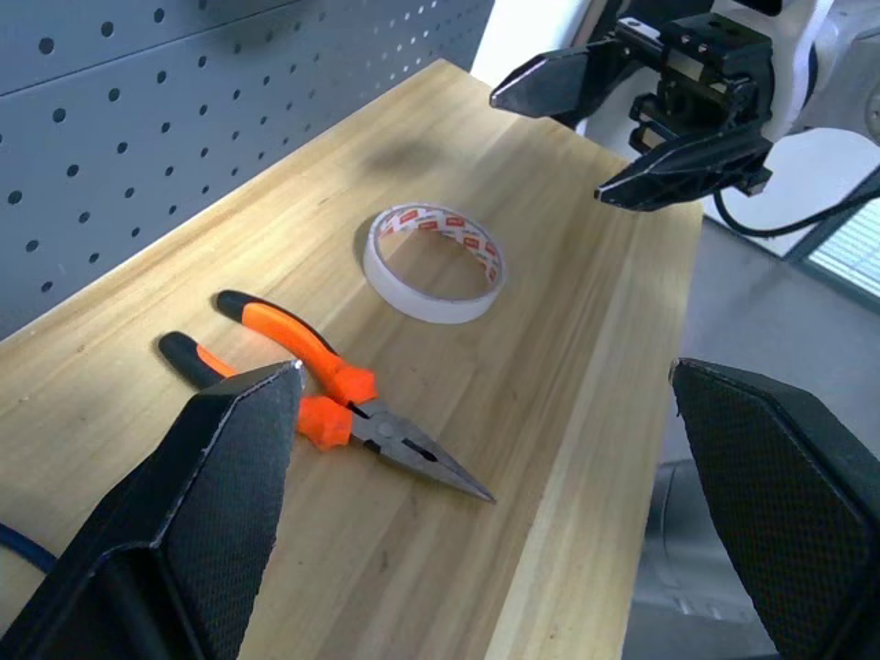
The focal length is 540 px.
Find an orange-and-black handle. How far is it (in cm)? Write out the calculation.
Position in the image: (349, 385)
Endpoints: (226, 290), (371, 399)
Span in pixels = sqrt((371 - 226)^2 + (399 - 290)^2) = 181 px
Real span ≈ 9.2 cm
Distance from the camera = focal length * real span / span in pixels = 540 * 9.2 / 181 = 27.4 cm
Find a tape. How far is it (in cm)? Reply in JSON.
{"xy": [420, 305], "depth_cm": 30.3}
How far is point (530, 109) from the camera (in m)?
0.251
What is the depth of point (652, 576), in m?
0.348
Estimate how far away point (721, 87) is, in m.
0.218
